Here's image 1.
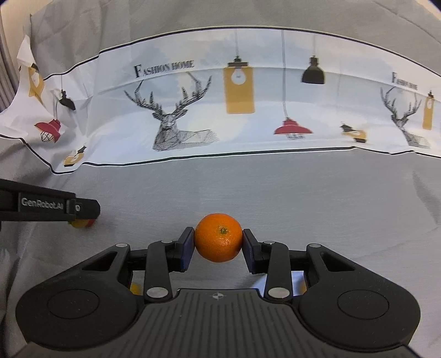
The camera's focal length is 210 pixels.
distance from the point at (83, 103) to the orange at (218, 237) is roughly 47.8 cm
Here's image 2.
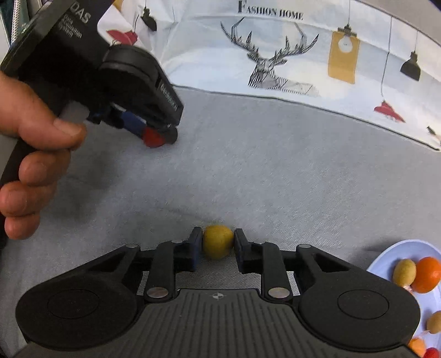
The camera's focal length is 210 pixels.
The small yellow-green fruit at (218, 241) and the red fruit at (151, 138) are 14.9 cm apart.
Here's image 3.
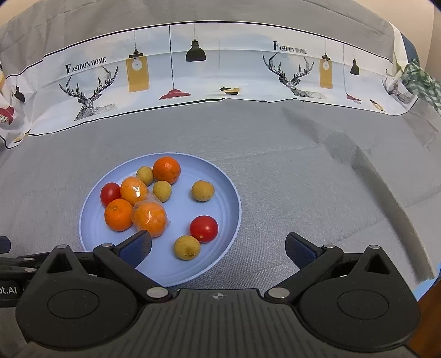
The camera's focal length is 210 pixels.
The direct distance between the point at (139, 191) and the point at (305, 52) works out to 65.6 cm.
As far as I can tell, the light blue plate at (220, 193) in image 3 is 27.3 cm from the camera.
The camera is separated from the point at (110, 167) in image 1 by 35.3 cm.
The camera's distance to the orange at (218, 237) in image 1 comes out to 12.6 cm.
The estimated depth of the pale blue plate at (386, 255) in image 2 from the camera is 12.9 cm.
